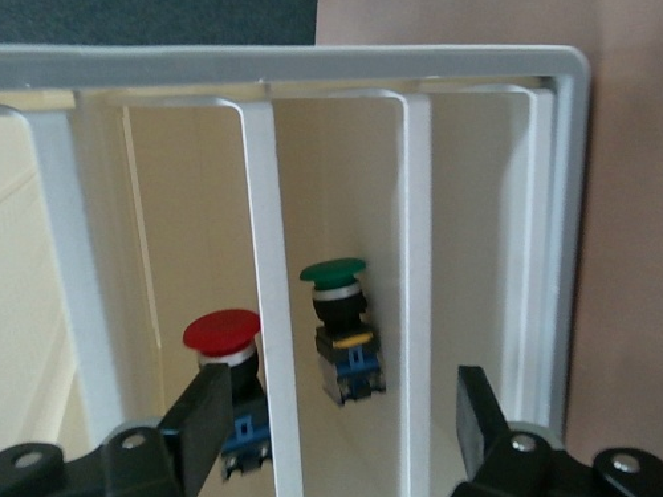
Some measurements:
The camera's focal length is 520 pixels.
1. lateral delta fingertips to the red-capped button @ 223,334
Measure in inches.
2.7 inches left.
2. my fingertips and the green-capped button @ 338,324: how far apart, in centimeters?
Roughly 12.6 centimeters.
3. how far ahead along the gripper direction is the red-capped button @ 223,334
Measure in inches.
Roughly 4.1 inches.
